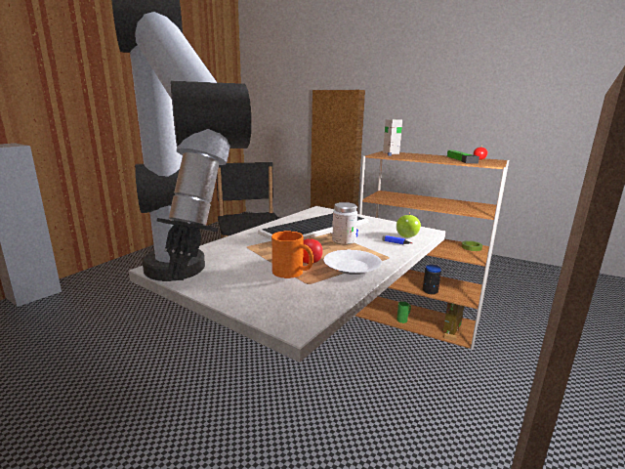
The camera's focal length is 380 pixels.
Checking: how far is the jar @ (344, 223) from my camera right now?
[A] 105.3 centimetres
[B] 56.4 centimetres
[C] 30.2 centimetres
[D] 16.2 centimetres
[A]
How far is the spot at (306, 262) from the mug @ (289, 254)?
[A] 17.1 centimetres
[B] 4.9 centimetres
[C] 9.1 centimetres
[C]
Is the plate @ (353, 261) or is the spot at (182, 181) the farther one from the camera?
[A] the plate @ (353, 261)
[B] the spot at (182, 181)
[A]
